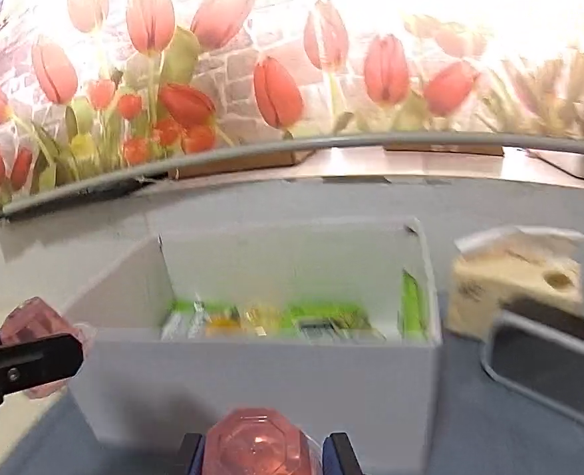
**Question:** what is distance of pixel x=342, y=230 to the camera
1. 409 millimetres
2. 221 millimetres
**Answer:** 1. 409 millimetres

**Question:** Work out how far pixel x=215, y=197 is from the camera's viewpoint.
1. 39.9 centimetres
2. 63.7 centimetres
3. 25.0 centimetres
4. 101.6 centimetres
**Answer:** 2. 63.7 centimetres

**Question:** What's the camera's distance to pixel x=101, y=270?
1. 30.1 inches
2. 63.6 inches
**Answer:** 1. 30.1 inches

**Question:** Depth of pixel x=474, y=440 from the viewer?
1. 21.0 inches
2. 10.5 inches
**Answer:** 2. 10.5 inches

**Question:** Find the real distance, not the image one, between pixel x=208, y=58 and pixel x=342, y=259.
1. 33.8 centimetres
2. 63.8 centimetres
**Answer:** 1. 33.8 centimetres

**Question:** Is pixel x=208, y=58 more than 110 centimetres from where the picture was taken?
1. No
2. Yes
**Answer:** 1. No

